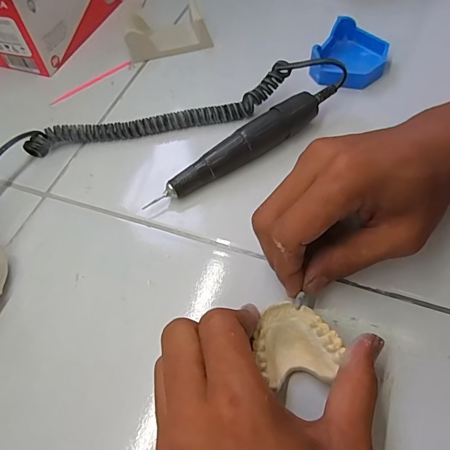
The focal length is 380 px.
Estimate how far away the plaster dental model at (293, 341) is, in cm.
22.7
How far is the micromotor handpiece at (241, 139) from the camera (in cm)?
31.5
